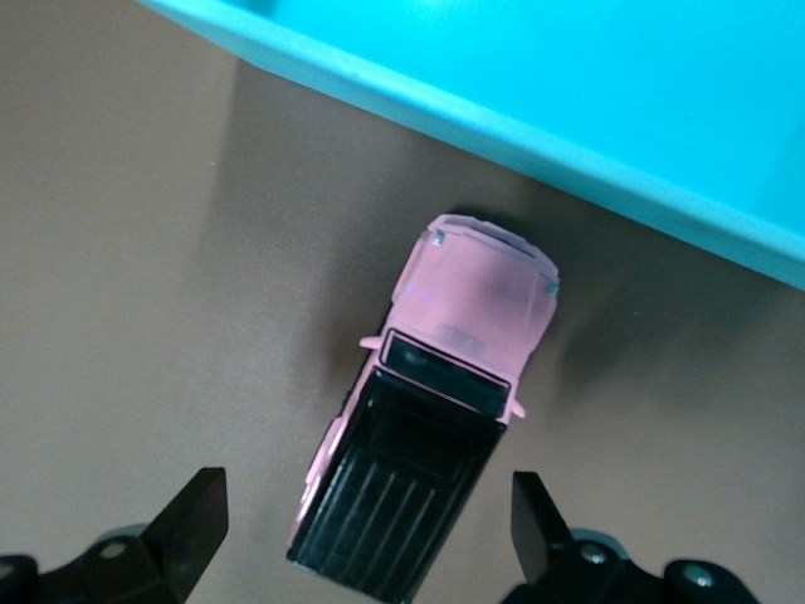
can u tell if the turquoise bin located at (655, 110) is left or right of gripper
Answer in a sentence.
With the gripper as reference, the turquoise bin located at (655, 110) sits to the right.

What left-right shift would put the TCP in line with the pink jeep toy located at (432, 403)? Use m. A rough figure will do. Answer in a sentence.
Measured sideways from the fingers, the position of the pink jeep toy located at (432, 403) is 0.02 m to the right.

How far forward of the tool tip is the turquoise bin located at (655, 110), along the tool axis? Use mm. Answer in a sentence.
To be level with the turquoise bin located at (655, 110), the gripper must still advance 16 mm.

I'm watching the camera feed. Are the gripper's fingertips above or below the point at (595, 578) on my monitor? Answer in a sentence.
The gripper's fingertips appear above the point at (595, 578) in the 2D image.

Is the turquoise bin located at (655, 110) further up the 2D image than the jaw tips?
Yes.

